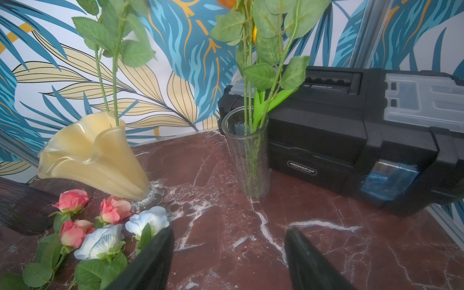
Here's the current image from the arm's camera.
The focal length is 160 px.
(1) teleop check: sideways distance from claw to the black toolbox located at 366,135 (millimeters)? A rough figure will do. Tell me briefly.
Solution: About 203 mm to the right.
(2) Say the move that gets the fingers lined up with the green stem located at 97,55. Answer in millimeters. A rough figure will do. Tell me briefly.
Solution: About 255 mm to the left and 87 mm up.
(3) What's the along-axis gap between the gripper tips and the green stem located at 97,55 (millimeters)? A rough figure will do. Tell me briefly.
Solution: Still 286 mm.
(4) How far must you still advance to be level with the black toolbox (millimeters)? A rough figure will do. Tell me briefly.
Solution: The black toolbox is 158 mm ahead.
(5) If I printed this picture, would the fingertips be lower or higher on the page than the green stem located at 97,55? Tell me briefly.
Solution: In the picture, the fingertips appear lower than the green stem located at 97,55.
